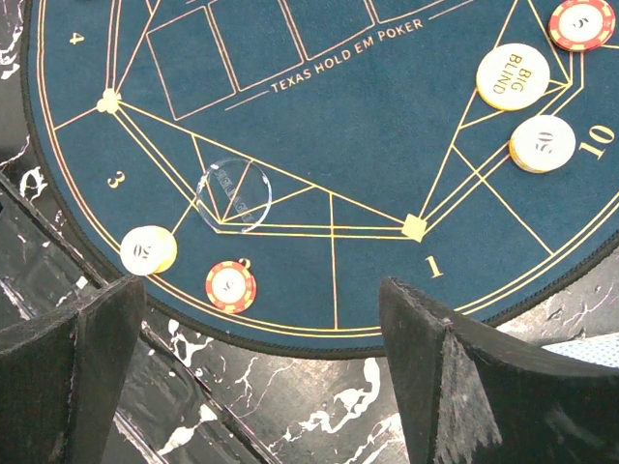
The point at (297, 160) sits 346 mm from the camera.
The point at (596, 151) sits 318 mm from the camera.
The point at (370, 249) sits 333 mm from the camera.
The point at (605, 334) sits 313 mm from the camera.
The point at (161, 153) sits 363 mm from the camera.
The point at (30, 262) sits 382 mm from the camera.
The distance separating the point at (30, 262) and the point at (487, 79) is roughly 431 mm.
